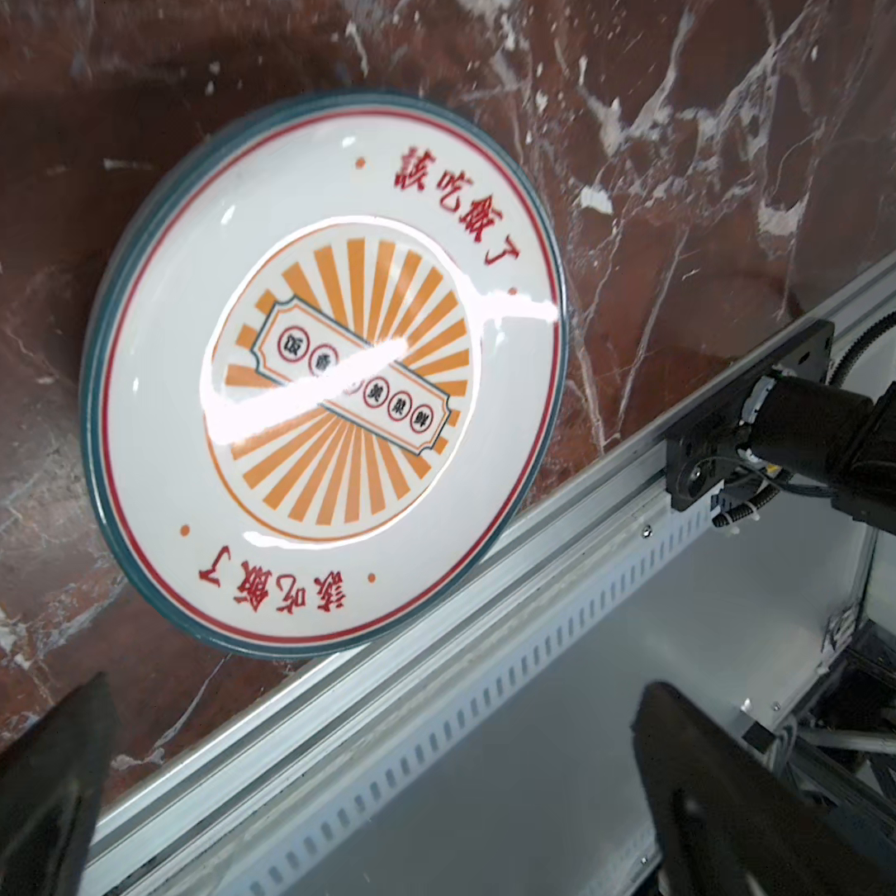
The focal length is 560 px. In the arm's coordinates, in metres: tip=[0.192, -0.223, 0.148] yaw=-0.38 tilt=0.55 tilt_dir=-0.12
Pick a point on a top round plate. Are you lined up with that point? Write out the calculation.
Top round plate: pixel (324, 343)
Going straight down, the gripper lands at: (189, 454)
Gap right in the image ≈ 0.054 m
Gap up in the image ≈ 0.029 m
Image right, in the arm's axes = (cos(yaw), sin(yaw)) = (cos(-0.38), sin(-0.38)) = (0.929, -0.371)
Image up, in the arm's axes = (-sin(yaw), cos(yaw)) = (0.371, 0.929)
Move = gap right * image right + gap up * image up = 0.054 * (0.929, -0.371) + 0.029 * (0.371, 0.929) = (0.061, 0.007) m
Goal = tip + move = (0.192, -0.223) + (0.061, 0.007) = (0.253, -0.216) m
Distance to move = sqrt(0.061^2 + 0.007^2) = 0.061 m
Lined up (within 0.02 m)? 0.061 >= 0.02, so no
